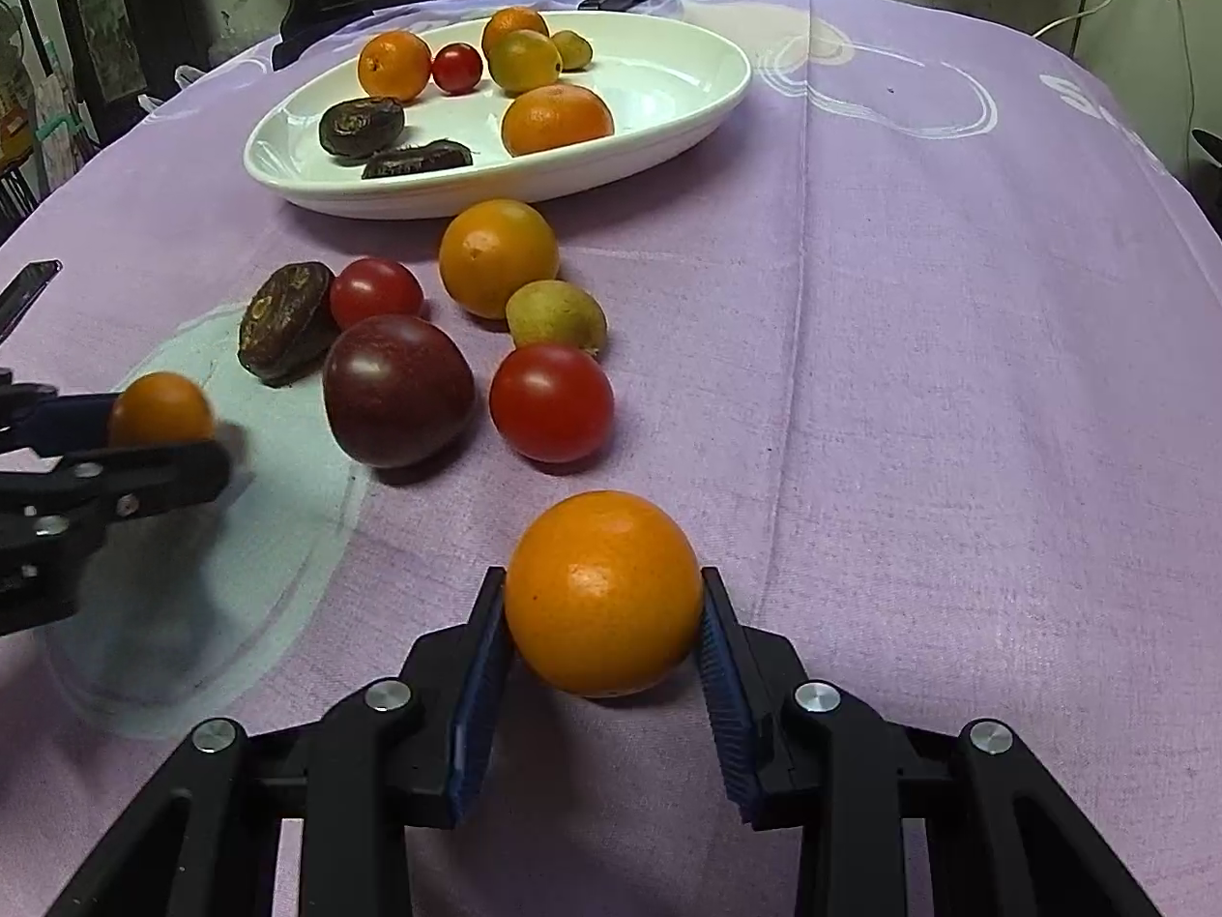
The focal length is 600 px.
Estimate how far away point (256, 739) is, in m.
0.067
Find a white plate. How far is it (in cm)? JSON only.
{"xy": [668, 77], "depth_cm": 28.3}
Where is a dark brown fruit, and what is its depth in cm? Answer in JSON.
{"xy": [399, 392], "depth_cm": 13.4}
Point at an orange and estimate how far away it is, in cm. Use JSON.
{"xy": [603, 584], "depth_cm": 9.5}
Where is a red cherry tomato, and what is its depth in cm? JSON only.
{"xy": [550, 397], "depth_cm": 13.5}
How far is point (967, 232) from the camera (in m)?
0.193
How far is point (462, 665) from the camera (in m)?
0.085
